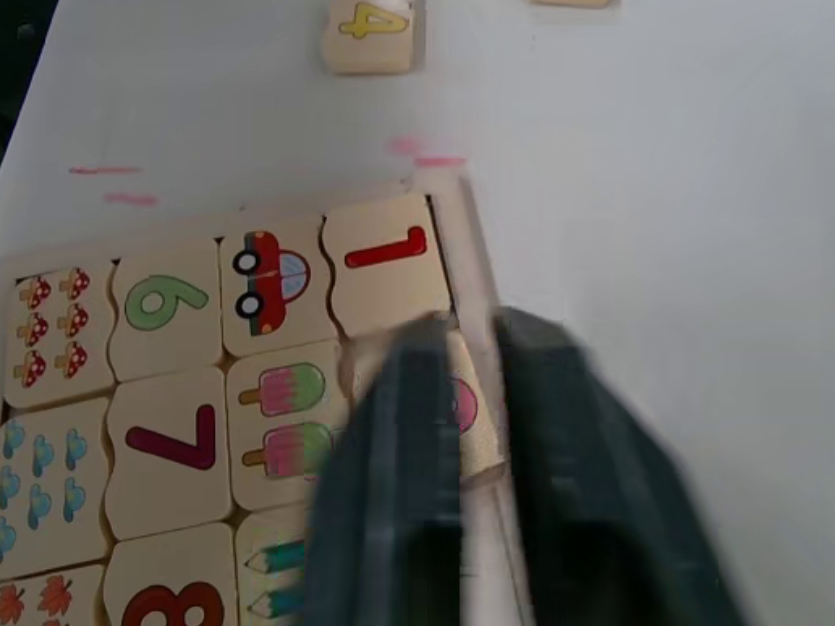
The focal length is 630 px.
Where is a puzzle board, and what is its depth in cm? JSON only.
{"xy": [122, 473], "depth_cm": 14.0}
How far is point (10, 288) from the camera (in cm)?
16.7
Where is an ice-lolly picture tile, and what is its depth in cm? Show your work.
Location: (169, 422)
Endpoints: (161, 375), (170, 530)
Apparent span = √((170 − 161)² + (530 − 375)²) = 155 px
Actual span ≈ 3.5 cm
Distance = focal length × actual span / apparent span = 630 × 3.5 / 155 = 14.2 cm
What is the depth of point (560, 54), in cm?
18.5
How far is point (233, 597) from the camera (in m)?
0.126
